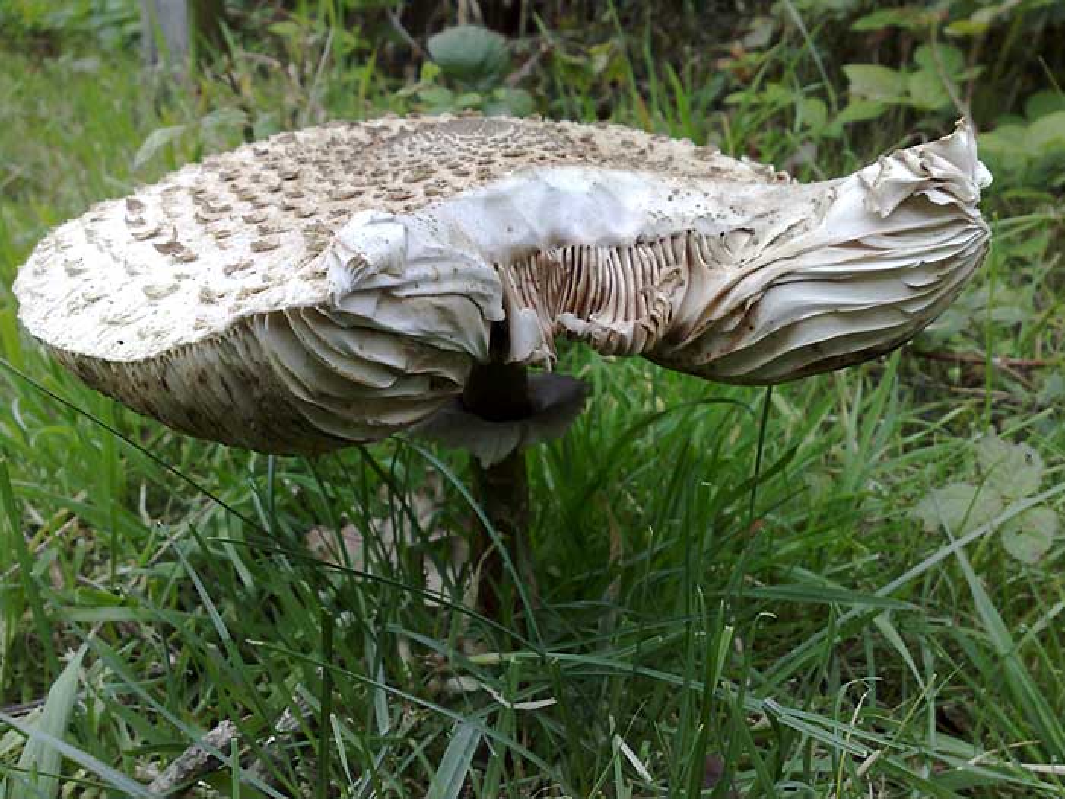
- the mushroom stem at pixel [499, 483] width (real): 1.2 cm.
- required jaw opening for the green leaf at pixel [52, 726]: 0.6 cm.
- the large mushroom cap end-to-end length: 16.7 cm.
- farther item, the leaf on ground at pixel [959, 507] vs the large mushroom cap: The leaf on ground.
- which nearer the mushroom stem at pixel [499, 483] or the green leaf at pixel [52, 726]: The green leaf.
